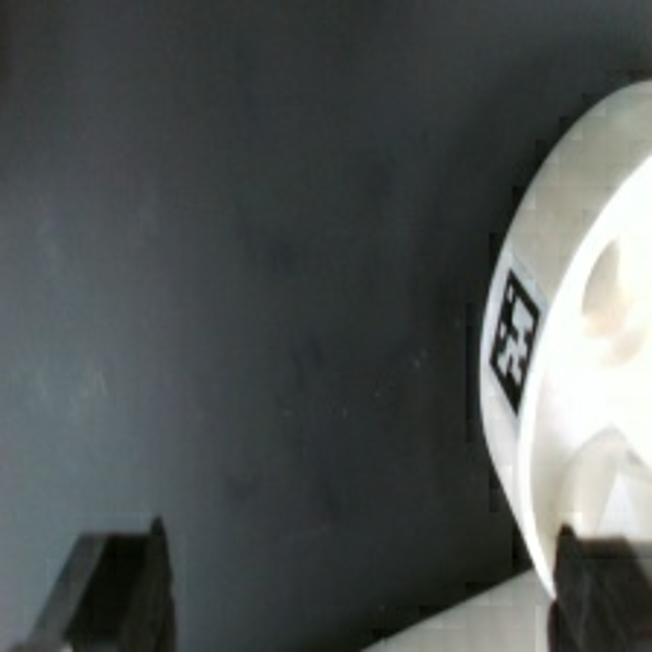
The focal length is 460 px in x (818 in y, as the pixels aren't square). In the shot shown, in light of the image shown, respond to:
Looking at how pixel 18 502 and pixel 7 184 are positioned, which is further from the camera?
pixel 18 502

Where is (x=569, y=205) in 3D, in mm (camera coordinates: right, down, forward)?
(68, -19, 132)

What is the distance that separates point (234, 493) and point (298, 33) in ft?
0.309

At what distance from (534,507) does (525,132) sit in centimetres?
6.7

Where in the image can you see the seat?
(598,260)

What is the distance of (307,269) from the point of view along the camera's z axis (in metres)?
0.152

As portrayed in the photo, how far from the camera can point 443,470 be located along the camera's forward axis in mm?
175

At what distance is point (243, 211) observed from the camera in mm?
145

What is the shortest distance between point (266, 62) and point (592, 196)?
9.4 centimetres

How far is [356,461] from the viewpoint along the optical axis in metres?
0.171

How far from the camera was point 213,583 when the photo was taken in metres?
0.179

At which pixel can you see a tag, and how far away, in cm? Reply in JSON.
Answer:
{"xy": [519, 327], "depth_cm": 13.9}

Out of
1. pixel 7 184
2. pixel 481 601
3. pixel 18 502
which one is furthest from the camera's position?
pixel 481 601

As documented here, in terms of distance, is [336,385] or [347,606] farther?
[347,606]

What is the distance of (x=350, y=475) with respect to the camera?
17.2 cm

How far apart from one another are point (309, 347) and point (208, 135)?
2.01 inches

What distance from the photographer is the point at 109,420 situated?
0.159 m

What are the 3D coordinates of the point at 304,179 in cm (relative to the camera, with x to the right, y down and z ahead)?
(-0.8, -2.5, 14.4)

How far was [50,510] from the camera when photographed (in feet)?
0.543
